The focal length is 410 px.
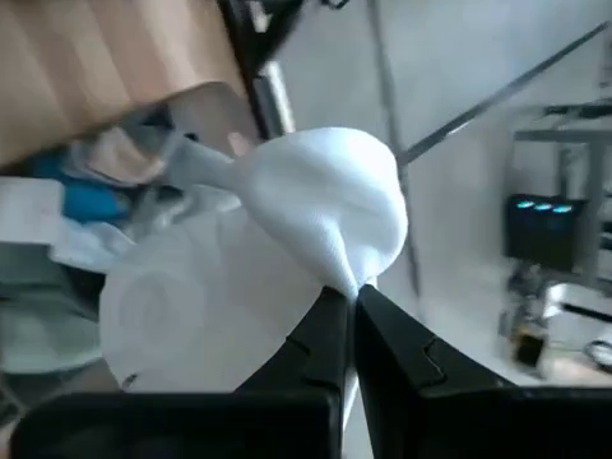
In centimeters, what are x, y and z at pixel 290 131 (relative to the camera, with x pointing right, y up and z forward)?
(-1.4, 9.0, 38.2)

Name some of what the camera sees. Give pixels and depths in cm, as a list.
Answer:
- white cloth (337, 260): 9.8 cm

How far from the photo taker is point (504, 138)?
9.316 ft

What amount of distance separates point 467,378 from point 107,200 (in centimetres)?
23.6

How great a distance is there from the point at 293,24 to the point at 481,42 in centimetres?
248.8

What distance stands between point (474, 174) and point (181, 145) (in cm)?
265.3

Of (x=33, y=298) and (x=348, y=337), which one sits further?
(x=33, y=298)

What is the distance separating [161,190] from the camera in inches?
10.78

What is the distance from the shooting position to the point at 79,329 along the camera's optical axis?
0.236 m

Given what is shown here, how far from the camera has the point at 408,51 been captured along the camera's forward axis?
193.1cm

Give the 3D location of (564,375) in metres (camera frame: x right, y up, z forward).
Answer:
(2.525, -1.428, 3.961)

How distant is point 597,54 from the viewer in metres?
3.843

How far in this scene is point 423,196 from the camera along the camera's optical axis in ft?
7.396

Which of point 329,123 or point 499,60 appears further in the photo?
point 499,60

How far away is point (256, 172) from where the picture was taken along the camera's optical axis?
10.3cm

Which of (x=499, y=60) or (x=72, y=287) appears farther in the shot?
(x=499, y=60)

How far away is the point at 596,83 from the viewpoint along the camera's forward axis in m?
4.002

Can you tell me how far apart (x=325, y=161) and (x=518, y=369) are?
14.555ft
